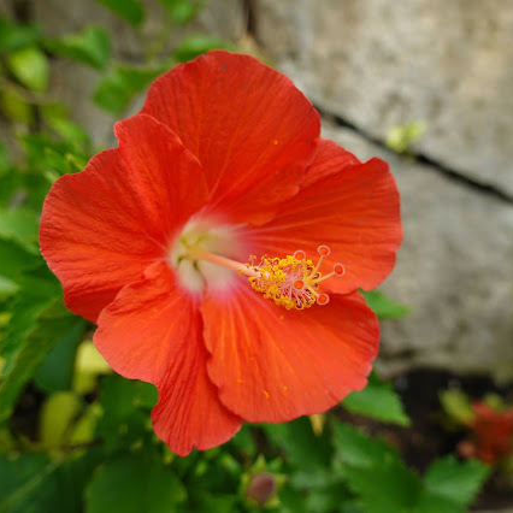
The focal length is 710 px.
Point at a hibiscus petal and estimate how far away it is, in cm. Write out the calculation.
Location: (118, 212)
Edges: (65, 299), (174, 135)
Span in pixels = √((174 − 65)² + (299 − 135)²) = 197 px
Physical span ≈ 5.7 cm
Distance from the camera = focal length × physical span ÷ span in pixels = 710 × 5.7 ÷ 197 = 20.5 cm
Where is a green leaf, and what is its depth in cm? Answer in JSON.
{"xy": [30, 359], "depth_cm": 22.4}
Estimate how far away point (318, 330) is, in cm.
23.4
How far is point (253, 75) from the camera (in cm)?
21.5
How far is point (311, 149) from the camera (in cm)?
22.4
